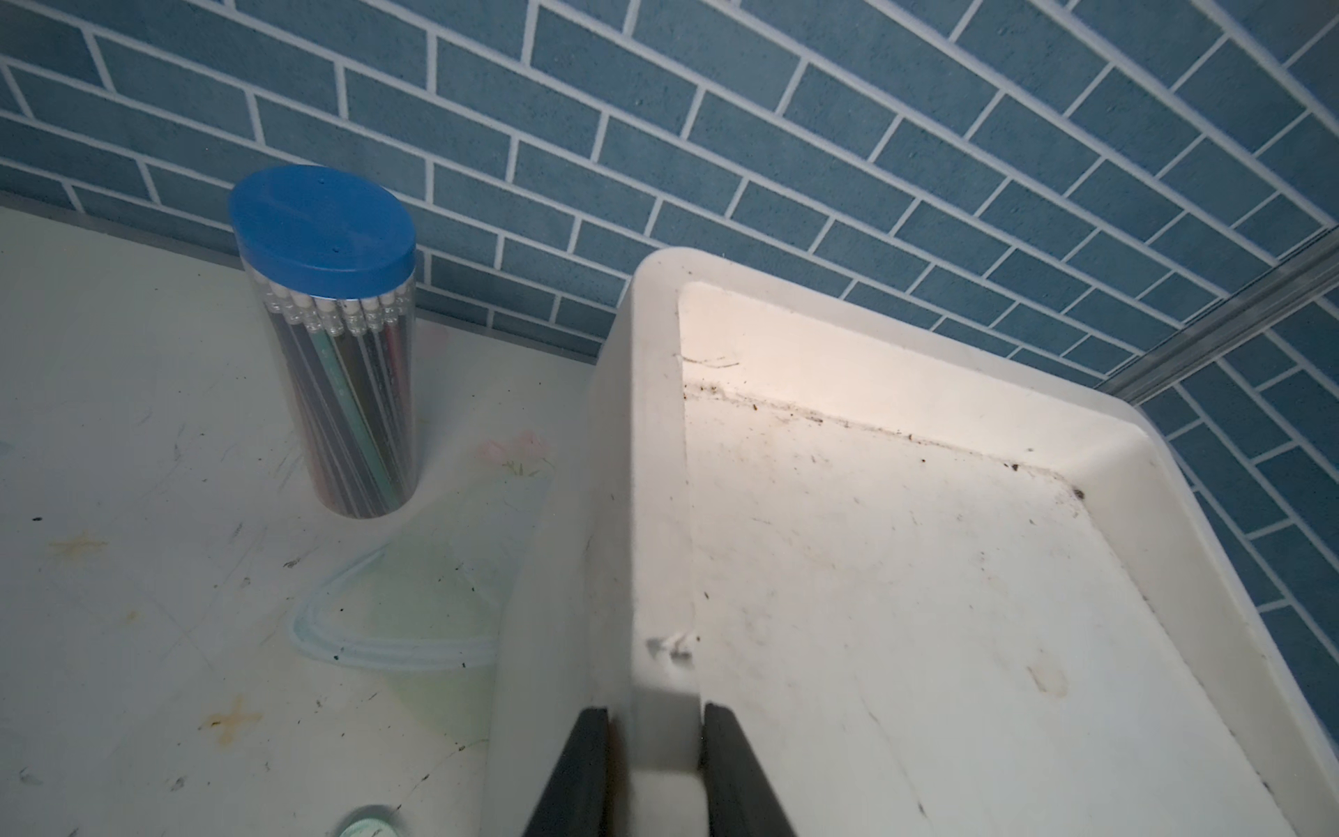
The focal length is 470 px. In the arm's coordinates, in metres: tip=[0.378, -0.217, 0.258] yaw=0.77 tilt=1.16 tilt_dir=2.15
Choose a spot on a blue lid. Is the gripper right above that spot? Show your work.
Blue lid: at (324, 235)
Going straight down, the gripper lands at: (655, 714)
Gap right in the picture: about -0.127 m
Gap up in the picture: about 0.169 m
Picture right, in the arm's axes = (cos(yaw), sin(yaw)) = (cos(0.77), sin(0.77)) = (0.718, 0.696)
Picture up, in the arm's axes = (-sin(yaw), cos(yaw)) = (-0.696, 0.718)
Move = gap right * picture right + gap up * picture up = -0.127 * (0.718, 0.696) + 0.169 * (-0.696, 0.718) = (-0.209, 0.033) m
New position = tip + move = (0.378, -0.217) + (-0.209, 0.033) = (0.169, -0.184) m
Distance to move = sqrt((-0.209)^2 + 0.033^2) = 0.212 m
Lined up (within 0.02 m)? 0.212 >= 0.02, so no
